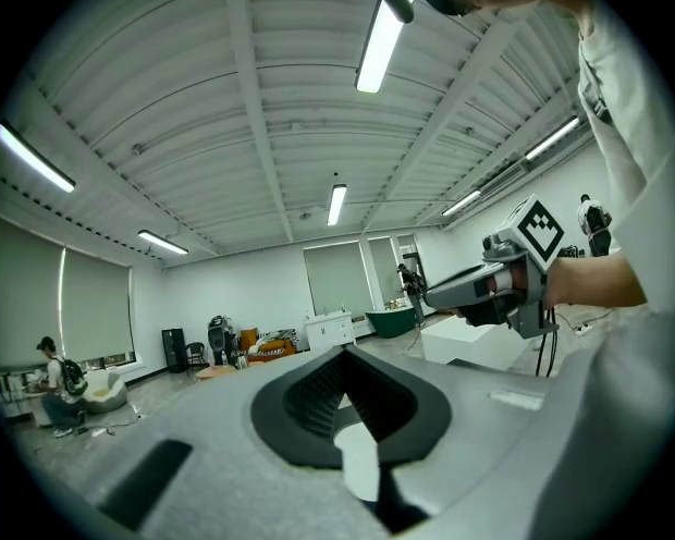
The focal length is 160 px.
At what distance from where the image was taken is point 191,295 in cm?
341.4

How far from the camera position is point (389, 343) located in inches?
126.09

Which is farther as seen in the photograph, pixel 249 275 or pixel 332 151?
pixel 249 275

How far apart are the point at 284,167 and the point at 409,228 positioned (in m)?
4.217

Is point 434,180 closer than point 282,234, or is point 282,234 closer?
point 434,180

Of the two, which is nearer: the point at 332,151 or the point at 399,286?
the point at 332,151

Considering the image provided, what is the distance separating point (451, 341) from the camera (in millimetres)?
1282

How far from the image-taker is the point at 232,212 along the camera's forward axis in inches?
98.83

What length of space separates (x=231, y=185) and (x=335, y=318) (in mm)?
3081

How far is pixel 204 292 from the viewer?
351.7cm

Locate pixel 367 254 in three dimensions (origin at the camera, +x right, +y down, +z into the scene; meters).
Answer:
(0.830, -0.439, 4.490)

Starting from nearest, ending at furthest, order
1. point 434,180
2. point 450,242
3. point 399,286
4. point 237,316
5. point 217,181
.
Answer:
point 217,181
point 434,180
point 237,316
point 399,286
point 450,242

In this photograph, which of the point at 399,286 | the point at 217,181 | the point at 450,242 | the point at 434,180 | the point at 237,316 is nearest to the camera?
the point at 217,181

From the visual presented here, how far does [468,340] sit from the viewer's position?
1125mm

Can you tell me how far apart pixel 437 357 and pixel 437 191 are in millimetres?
3412

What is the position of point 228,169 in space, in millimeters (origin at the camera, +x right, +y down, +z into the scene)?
(-1366, -1256, 1634)

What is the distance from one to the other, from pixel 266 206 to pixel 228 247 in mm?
1898

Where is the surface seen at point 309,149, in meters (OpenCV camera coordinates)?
(-0.338, -1.461, 1.713)

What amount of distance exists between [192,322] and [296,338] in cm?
280.9

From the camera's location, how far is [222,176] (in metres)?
1.714

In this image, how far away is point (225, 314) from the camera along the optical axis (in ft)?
11.613

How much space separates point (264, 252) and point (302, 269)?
1.098 metres

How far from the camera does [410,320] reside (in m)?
3.650
